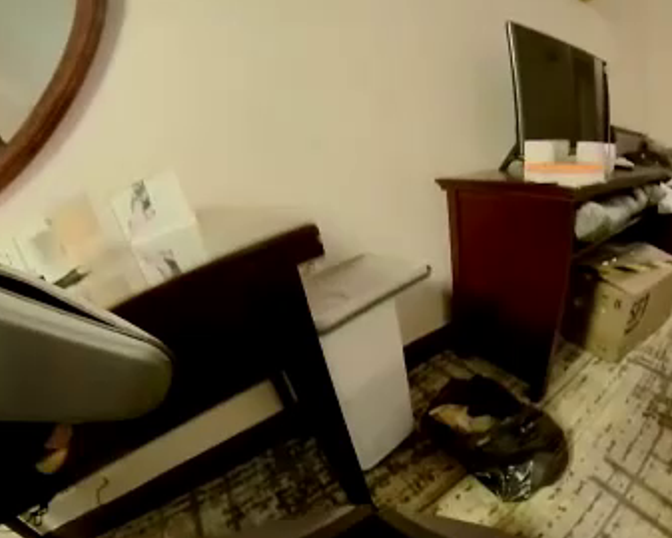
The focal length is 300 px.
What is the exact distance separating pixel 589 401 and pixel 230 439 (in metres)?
1.211

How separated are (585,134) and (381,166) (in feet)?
2.917

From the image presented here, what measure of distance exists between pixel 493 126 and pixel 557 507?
4.074 feet

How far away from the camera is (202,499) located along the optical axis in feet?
2.425

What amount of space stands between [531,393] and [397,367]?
533 mm

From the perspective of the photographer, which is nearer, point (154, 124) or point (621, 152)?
point (154, 124)

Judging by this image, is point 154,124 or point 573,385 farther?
point 573,385

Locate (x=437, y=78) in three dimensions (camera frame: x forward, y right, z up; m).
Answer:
(0.896, 0.299, 0.617)

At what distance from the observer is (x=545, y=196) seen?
0.635m

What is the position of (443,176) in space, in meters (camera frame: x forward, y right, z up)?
(0.976, 0.345, 0.317)

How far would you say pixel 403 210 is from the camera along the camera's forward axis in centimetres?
93.8

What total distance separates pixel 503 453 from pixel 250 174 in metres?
0.907

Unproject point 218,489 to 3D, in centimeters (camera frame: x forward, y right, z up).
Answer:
(76.8, -40.1, -67.2)

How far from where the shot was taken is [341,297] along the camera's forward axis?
1.944ft

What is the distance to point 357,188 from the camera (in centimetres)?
86.3

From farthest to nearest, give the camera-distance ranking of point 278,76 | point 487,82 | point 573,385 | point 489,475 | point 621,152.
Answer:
point 621,152, point 487,82, point 573,385, point 278,76, point 489,475

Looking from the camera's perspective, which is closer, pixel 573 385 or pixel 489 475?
pixel 489 475

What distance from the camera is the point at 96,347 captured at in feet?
0.233

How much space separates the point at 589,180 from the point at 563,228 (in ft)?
0.423

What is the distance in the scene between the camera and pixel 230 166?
71.7 cm

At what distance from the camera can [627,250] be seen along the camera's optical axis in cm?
103.2

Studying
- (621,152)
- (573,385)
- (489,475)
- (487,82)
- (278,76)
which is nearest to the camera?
(489,475)

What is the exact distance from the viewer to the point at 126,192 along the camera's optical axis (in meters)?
0.570
